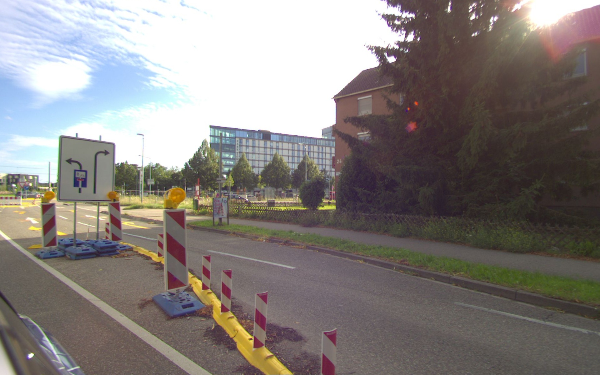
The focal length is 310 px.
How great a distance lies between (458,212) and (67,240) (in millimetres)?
13447

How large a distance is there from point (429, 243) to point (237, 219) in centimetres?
1114

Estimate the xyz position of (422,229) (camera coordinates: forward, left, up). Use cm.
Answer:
(1003, -408, -136)

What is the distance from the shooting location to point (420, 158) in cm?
1298

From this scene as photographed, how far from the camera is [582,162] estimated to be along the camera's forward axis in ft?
33.8

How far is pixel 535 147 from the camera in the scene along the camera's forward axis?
11.2 meters

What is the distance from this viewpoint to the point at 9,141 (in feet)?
23.6

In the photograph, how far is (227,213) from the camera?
1344 cm

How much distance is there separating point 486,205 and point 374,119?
22.9ft

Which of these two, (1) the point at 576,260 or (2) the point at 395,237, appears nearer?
(1) the point at 576,260

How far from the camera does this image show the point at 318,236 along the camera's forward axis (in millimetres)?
9693

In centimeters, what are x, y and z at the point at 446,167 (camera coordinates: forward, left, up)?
(1230, -597, 72)

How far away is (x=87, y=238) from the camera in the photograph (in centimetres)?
1050

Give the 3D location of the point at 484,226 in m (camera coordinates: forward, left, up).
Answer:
(8.59, -5.20, -1.08)

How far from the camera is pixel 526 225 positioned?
798cm

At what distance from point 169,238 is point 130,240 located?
119cm

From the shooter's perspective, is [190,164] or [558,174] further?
[190,164]

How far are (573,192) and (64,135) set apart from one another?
1741 centimetres

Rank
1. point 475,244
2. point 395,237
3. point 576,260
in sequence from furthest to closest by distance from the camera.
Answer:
point 395,237
point 475,244
point 576,260

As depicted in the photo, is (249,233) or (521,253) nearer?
(521,253)

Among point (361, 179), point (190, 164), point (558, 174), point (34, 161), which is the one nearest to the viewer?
point (34, 161)

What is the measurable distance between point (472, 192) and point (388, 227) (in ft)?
11.5

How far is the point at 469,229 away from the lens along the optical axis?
29.5ft
